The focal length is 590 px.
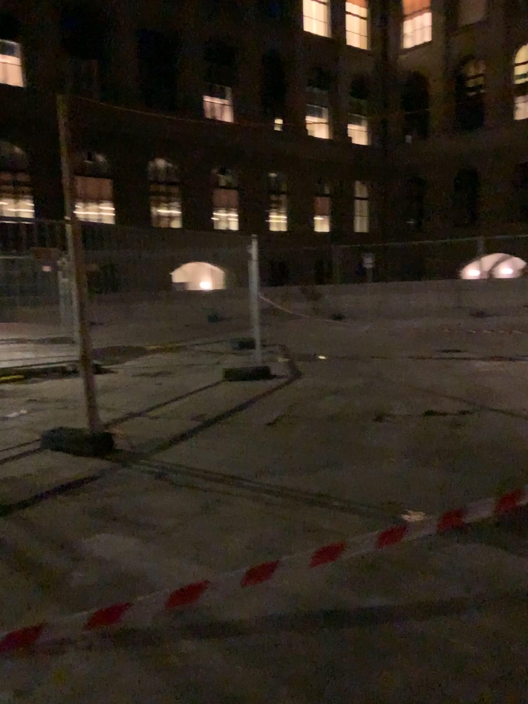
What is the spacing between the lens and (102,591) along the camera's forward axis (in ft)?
8.94

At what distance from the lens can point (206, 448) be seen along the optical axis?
4879mm

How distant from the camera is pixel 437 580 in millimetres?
2686

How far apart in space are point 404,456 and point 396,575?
1.69 metres

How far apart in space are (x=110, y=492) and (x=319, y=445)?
1.71 m

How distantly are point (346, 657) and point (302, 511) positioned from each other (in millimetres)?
1400

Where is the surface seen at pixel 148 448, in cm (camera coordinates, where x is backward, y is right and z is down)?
(-490, -96, 87)

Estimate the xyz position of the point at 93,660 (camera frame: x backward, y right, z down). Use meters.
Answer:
(-2.23, -0.65, 1.20)

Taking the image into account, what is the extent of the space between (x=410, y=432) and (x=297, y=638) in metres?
2.90

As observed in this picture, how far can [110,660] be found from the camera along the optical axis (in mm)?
2229

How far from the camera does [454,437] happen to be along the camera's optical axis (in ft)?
15.6

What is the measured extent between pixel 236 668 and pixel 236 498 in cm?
169

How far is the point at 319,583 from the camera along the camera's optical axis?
271 cm

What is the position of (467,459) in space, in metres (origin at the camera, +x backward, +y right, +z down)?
(-4.27, 1.49, 0.84)

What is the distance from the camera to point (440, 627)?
232 cm

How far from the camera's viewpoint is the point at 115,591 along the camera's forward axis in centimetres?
272

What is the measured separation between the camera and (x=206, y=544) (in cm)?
315
